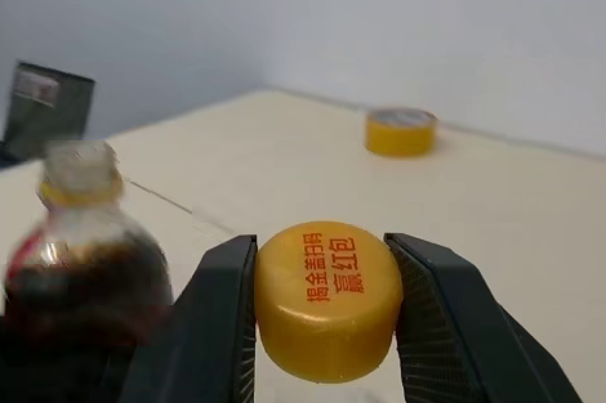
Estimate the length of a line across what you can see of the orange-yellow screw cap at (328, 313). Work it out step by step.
True size ≈ 3.0 cm
Edge pixels: (328, 222), (328, 381)
Size in pixels = 381 − 222 = 159 px
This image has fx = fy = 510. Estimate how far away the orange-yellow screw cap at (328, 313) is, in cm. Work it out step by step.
Depth = focal length × true size / size in pixels = 510 × 3.0 / 159 = 9.6 cm
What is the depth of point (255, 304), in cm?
8.9
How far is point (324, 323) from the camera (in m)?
0.08
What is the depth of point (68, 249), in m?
0.20
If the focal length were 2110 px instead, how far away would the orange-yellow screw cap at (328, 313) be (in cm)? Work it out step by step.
Depth = focal length × true size / size in pixels = 2110 × 3.0 / 159 = 39.8 cm
